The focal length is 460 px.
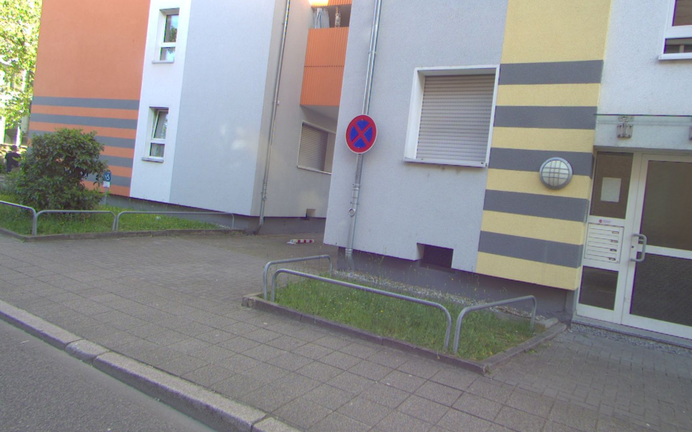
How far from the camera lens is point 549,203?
19.0 ft

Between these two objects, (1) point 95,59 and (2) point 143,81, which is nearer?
(2) point 143,81

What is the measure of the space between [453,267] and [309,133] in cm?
909

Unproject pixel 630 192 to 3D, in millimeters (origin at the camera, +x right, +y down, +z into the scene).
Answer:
(3598, -284, 5639)

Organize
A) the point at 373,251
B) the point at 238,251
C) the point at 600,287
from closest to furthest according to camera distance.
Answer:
the point at 600,287 < the point at 373,251 < the point at 238,251

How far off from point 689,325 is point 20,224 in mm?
10796

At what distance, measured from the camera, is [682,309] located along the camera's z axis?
5337 mm

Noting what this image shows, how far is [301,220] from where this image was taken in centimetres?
1463

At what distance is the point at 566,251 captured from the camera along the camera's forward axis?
5.66 metres

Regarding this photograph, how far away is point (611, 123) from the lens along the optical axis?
548cm

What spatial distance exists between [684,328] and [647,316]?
0.39 metres

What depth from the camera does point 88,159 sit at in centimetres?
931

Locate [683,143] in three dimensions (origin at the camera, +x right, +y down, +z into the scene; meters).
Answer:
(3.89, -0.80, 5.10)

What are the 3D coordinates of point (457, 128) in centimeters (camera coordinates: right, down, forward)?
(168, -126, 677)

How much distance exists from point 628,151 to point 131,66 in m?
13.7

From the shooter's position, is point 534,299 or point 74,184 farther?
point 74,184

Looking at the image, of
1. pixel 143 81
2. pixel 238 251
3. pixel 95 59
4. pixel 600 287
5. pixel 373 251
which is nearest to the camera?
pixel 600 287

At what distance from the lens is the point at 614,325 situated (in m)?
5.67

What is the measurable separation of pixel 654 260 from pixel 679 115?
1702 millimetres

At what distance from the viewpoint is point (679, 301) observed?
5.39m

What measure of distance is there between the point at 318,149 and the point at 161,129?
482cm

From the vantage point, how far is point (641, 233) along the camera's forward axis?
18.4ft

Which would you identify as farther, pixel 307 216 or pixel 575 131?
pixel 307 216
